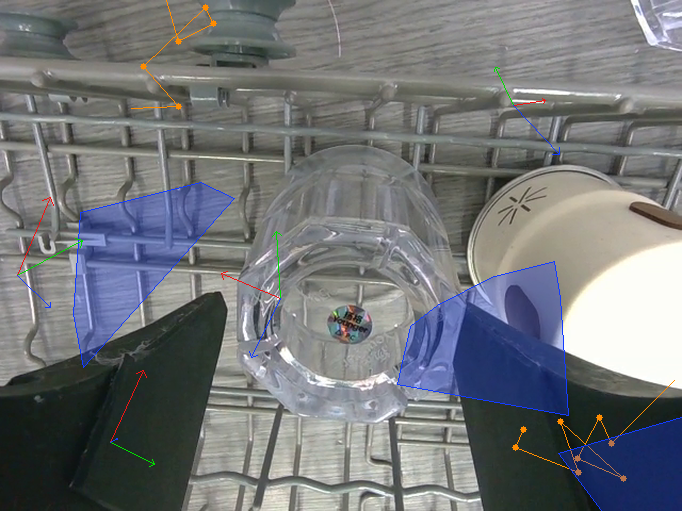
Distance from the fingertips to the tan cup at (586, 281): 3 inches.
